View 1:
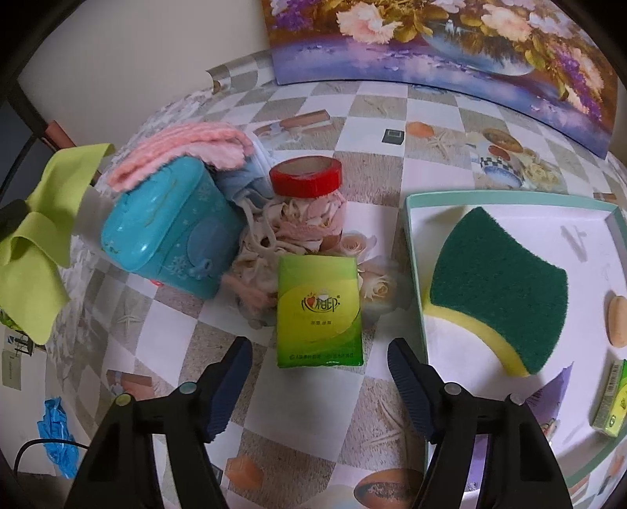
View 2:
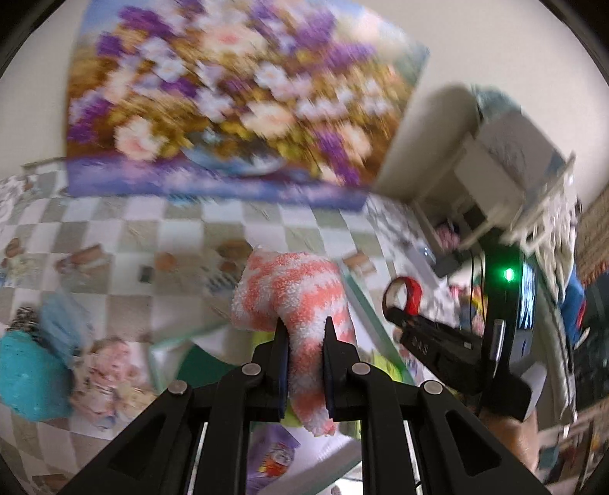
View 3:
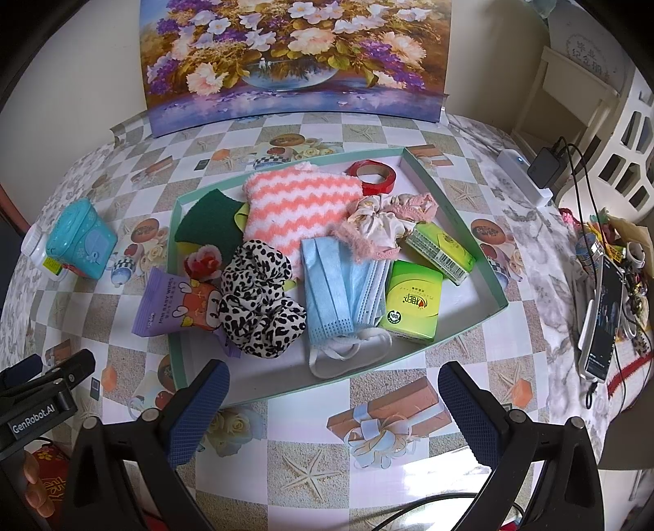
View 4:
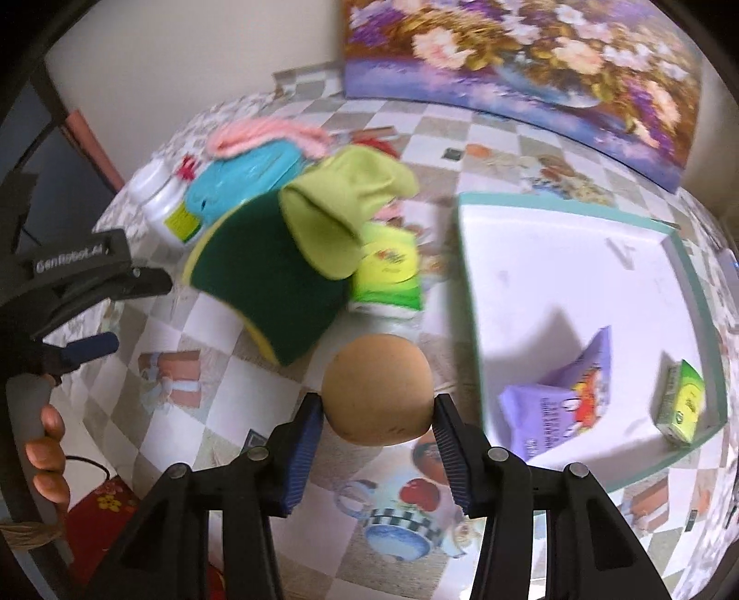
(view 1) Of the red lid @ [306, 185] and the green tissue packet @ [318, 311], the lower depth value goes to the green tissue packet.
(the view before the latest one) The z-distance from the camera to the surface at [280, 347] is 17.3 centimeters.
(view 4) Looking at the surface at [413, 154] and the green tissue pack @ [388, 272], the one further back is the surface at [413, 154].
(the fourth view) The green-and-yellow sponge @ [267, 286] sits 15.0 centimeters from the camera.
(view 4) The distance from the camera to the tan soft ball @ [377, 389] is 10.5 centimeters.
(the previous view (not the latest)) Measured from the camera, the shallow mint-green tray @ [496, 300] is 20.3 centimeters away.
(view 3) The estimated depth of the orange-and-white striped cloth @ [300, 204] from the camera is 19.8 centimeters.
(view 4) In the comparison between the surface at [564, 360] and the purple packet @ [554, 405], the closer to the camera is the purple packet @ [554, 405].
